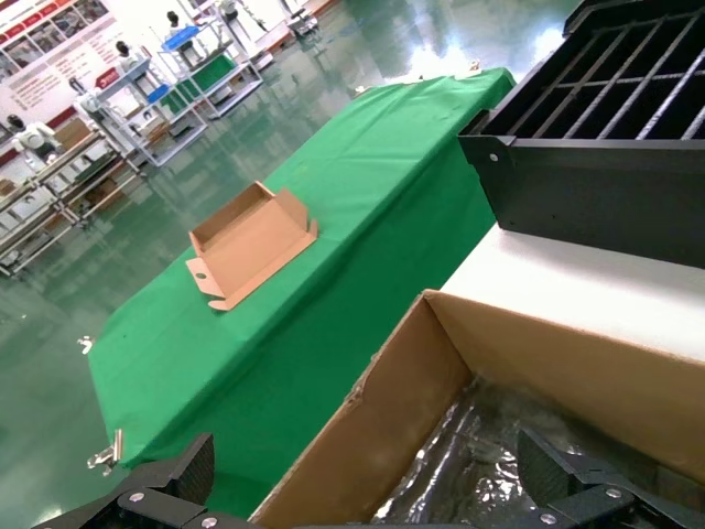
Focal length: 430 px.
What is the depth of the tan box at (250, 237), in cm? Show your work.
Physical size ≈ 29.6 cm
Endpoints: (196, 282), (298, 199)
Size in the image = √((298 − 196)² + (282 − 199)²) = 132 px
Depth = focal length × physical size ÷ size in the image = 430 × 29.6 ÷ 132 = 96.4 cm
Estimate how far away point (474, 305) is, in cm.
34.6
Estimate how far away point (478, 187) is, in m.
1.022
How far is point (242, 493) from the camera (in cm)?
83.7
